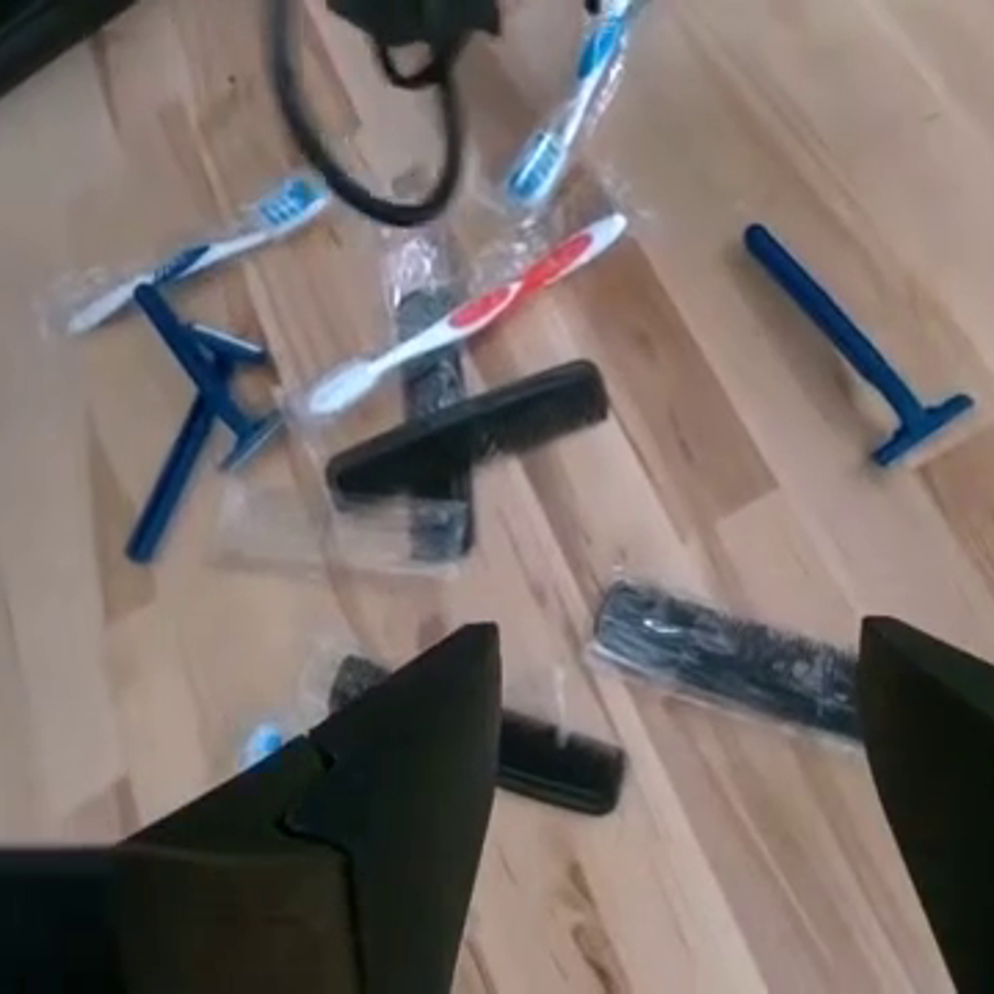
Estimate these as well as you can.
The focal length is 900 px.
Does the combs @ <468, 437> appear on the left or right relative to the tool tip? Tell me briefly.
Hmm, left.
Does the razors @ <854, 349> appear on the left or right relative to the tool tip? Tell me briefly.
Hmm, right.
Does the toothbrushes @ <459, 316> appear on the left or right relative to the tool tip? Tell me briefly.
Hmm, left.
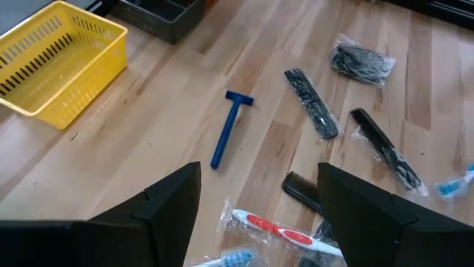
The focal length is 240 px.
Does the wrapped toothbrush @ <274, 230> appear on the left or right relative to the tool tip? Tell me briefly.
Hmm, right.
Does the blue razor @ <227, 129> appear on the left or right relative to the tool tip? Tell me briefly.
Hmm, left.
